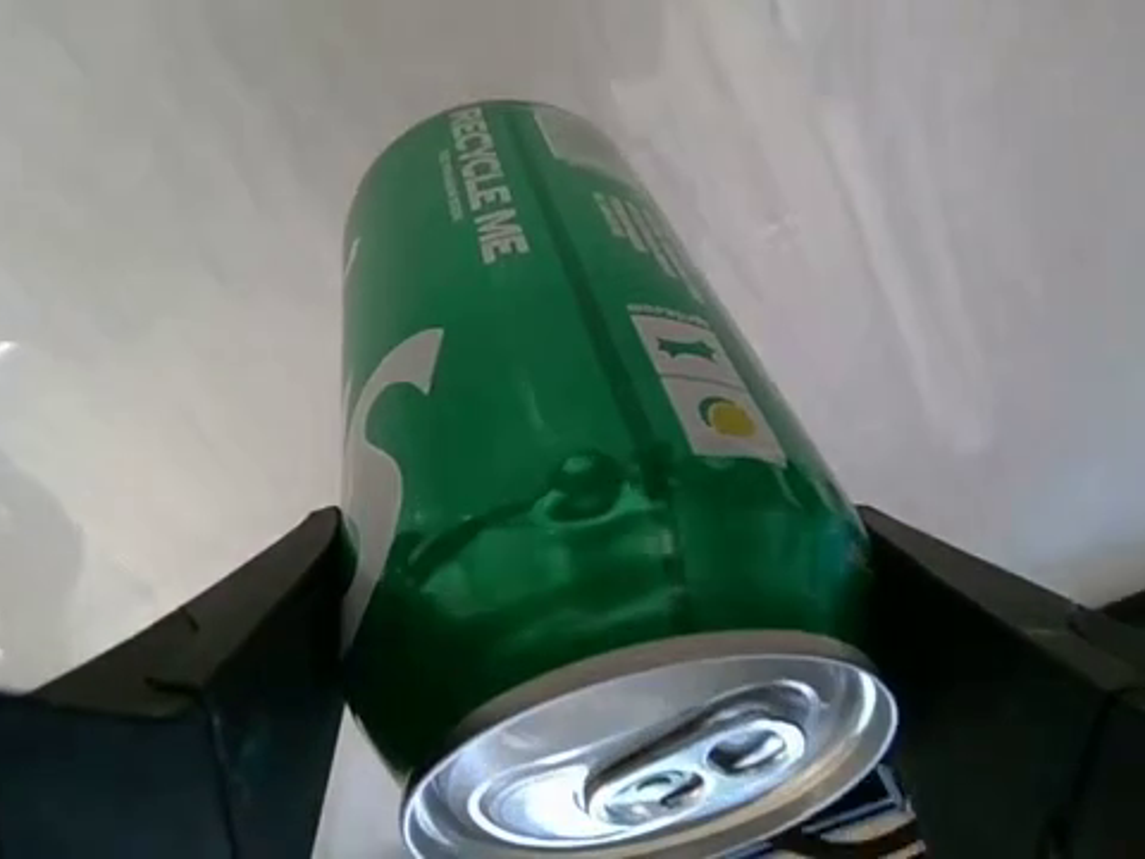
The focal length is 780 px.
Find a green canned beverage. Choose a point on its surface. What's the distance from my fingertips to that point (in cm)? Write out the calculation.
Where the fingertips would meet: at (606, 556), depth ≈ 10.9 cm
Green canned beverage: at (621, 702), depth ≈ 7.2 cm
Forward = object depth - fingertip depth = 7.2 - 10.9 = -3.7 cm
Right of the fingertips ≈ -0.2 cm
Down from the fingertips ≈ 0.7 cm
Distance = √(forward² + right² + down²) = √((-3.7)² + (-0.2)² + 0.7²) = 3.8 cm
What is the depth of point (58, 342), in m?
0.207
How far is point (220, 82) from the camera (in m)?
0.173
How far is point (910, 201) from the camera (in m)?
0.207
